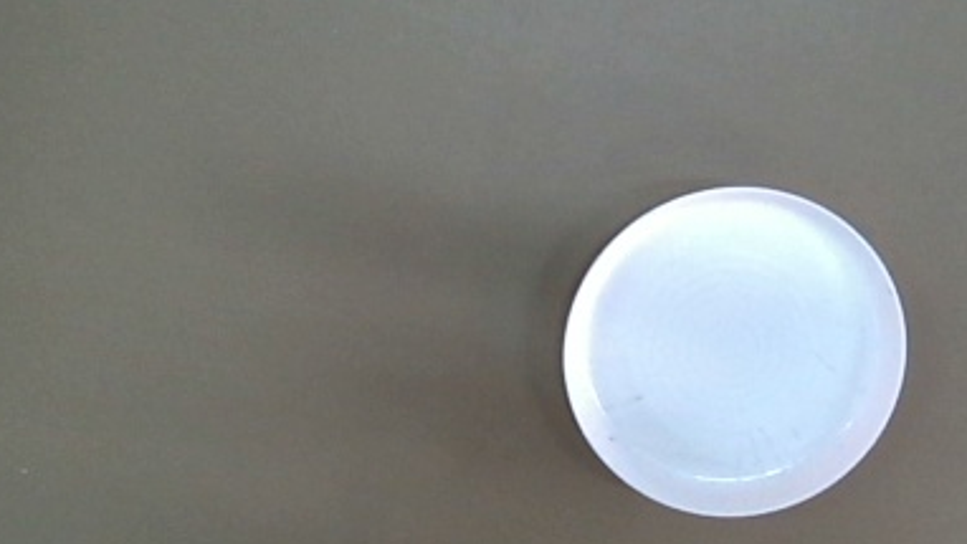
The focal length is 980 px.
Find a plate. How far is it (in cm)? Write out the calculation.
Position in the image: (732, 358)
Opposite edges: (563, 351), (904, 351)
Span in pixels = 904 - 563 = 341 px
Physical span ≈ 18.5 cm
Depth = focal length × physical span / span in pixels = 980 × 18.5 / 341 = 53.2 cm
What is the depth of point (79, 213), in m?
0.53
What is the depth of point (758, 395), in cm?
54.5
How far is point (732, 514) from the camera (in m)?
0.55
